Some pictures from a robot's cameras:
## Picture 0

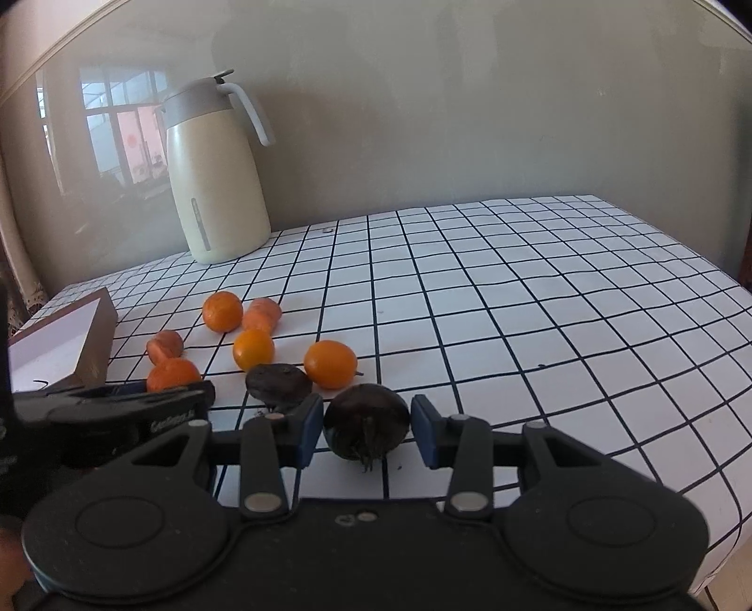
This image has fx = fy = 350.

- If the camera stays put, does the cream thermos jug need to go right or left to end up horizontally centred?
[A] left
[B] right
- [B] right
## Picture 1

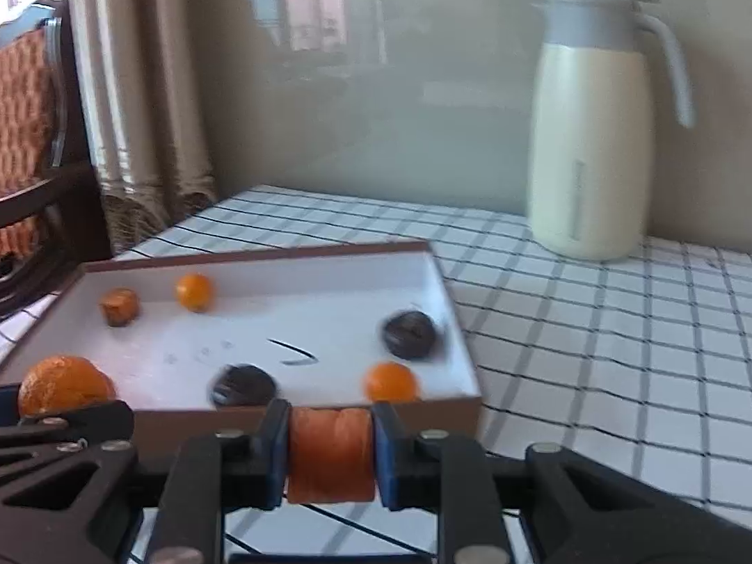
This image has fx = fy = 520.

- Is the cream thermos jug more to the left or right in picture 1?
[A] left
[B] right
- [B] right
